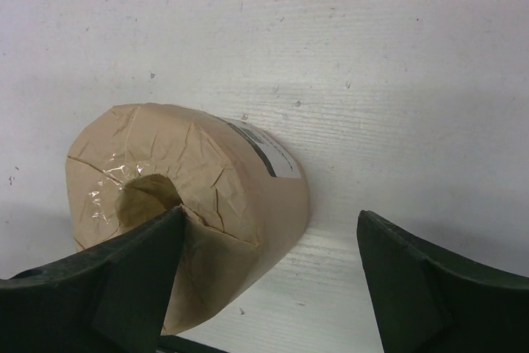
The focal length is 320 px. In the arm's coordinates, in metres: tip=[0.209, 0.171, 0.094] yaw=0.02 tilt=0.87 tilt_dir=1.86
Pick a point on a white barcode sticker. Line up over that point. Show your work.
White barcode sticker: at (280, 163)
Spot straight below the gripper: (270, 215)
Offset right in the picture ≈ -0.006 m, ignoring height (the point only appears right of the landing spot because of the viewpoint)
Offset up in the picture ≈ 0.024 m
Picture right, in the arm's axes = (cos(yaw), sin(yaw)) = (cos(0.02), sin(0.02)) = (1.000, 0.020)
Picture up, in the arm's axes = (-sin(yaw), cos(yaw)) = (-0.020, 1.000)
Move = offset right × picture right + offset up × picture up = -0.006 × (1.000, 0.020) + 0.024 × (-0.020, 1.000) = (-0.006, 0.024) m
Target = tip + move = (0.209, 0.171) + (-0.006, 0.024) = (0.203, 0.195) m
Length of the move = √((-0.006)² + 0.024²) = 0.025 m
Lined up before moving (within 0.02 m)? 0.025 ≥ 0.02, so no
